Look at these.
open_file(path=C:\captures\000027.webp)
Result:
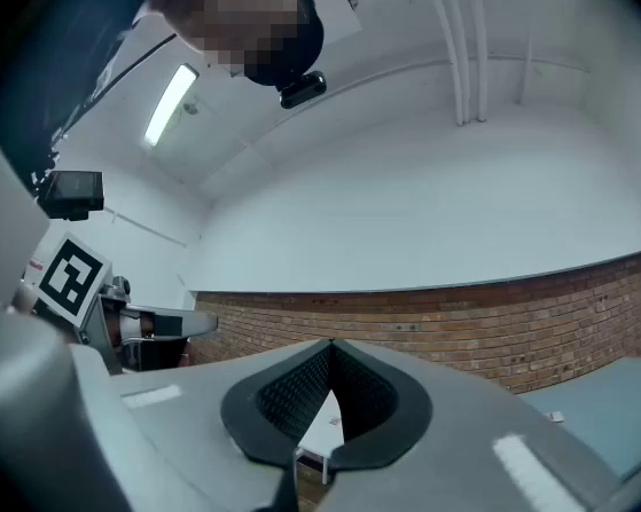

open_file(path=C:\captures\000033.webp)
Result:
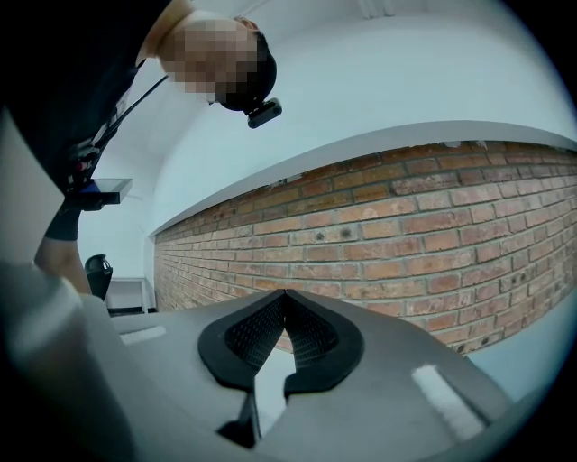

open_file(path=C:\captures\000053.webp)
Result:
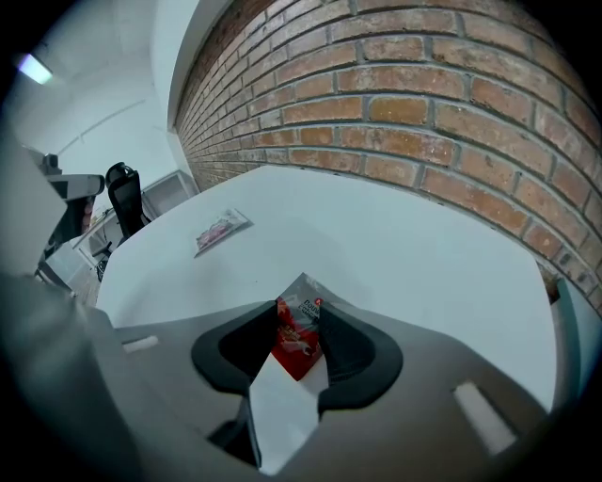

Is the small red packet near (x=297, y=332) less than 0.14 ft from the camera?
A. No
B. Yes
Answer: A
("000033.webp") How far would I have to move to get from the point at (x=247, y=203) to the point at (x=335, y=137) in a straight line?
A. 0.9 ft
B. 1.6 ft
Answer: B
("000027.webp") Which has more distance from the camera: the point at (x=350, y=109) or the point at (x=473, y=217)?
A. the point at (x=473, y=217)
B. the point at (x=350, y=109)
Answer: B
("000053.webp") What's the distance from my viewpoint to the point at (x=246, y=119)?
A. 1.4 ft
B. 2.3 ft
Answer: A
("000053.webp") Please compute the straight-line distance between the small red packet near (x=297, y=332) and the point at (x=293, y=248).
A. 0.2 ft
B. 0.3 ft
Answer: B
